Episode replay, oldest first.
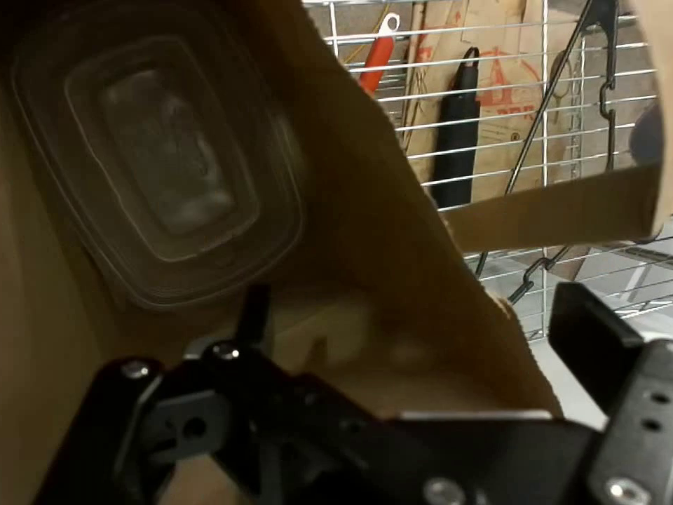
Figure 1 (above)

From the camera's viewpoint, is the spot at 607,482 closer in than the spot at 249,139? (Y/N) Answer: Y
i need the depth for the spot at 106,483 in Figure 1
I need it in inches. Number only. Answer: 3.0
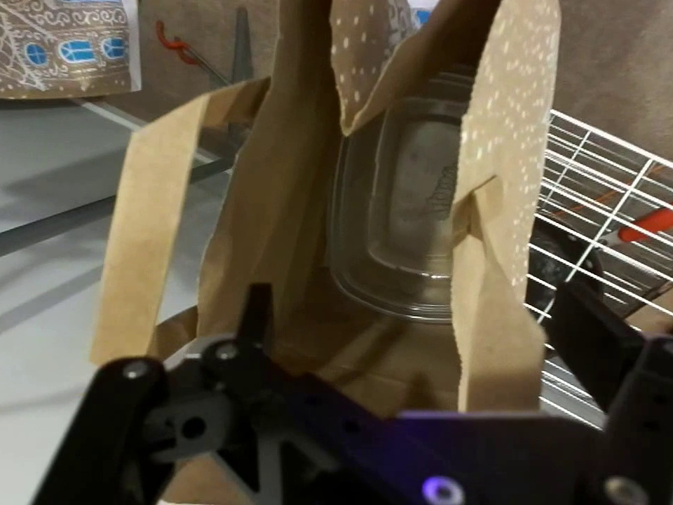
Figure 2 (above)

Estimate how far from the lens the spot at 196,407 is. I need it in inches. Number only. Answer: 4.4
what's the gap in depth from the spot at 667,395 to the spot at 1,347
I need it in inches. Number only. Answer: 22.7
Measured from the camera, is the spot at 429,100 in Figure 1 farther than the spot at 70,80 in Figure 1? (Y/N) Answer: Y
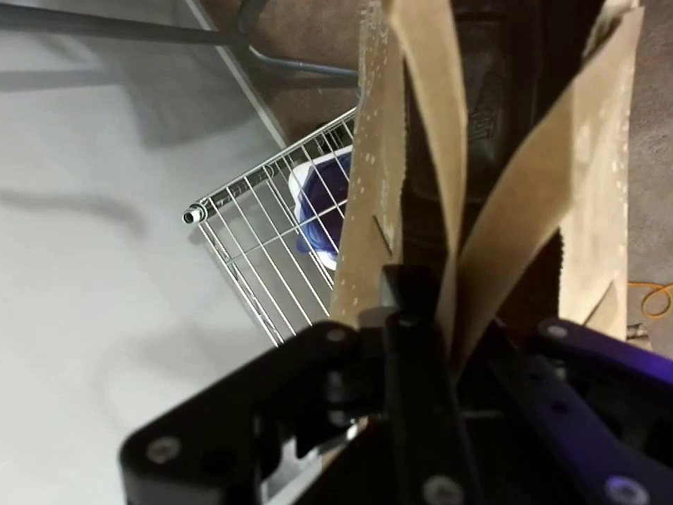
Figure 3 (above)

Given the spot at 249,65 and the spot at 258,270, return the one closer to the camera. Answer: spot at 258,270
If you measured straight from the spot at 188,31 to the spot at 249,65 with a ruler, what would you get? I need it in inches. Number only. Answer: 25.8
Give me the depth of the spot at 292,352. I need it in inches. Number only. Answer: 4.5
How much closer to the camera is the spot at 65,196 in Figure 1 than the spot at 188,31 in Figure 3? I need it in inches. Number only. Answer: 21.6
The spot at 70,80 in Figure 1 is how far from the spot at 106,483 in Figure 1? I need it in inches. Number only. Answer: 16.3
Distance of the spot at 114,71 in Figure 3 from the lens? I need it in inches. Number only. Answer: 37.8
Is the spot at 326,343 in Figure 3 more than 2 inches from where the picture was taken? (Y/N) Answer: Y
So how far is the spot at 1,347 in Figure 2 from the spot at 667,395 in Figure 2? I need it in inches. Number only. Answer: 30.5
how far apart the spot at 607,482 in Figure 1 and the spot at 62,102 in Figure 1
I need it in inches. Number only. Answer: 17.7
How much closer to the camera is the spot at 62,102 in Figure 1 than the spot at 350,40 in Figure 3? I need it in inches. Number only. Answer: 44.1
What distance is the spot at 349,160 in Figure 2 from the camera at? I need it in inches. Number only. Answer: 20.2
